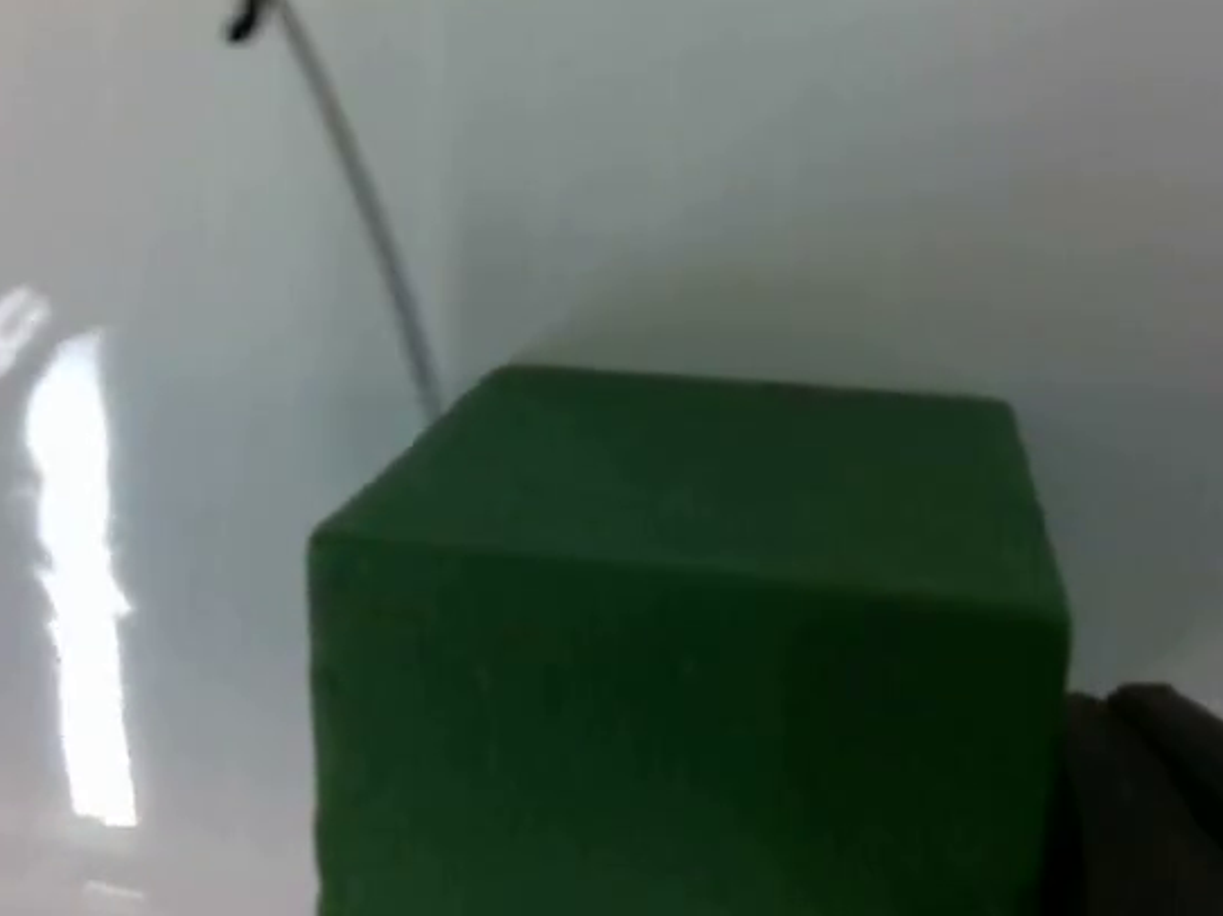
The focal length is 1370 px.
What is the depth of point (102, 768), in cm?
17.1
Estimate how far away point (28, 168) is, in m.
0.15
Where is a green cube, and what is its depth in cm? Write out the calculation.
Position in the image: (689, 646)
Edge pixels: (312, 641), (1068, 641)
Apparent span = 1068 − 312 = 756 px
Actual span ≈ 5.4 cm
Depth = focal length × actual span / apparent span = 1370 × 5.4 / 756 = 9.8 cm
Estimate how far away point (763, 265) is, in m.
0.14
